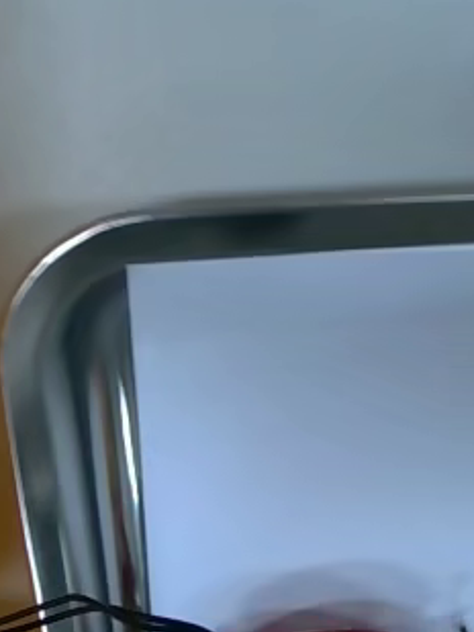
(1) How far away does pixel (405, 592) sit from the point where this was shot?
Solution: Maybe 267mm.
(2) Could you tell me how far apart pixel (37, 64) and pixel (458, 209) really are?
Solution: They're about 107mm apart.
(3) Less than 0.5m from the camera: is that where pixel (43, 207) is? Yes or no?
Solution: yes
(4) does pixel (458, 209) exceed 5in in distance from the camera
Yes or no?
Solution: yes
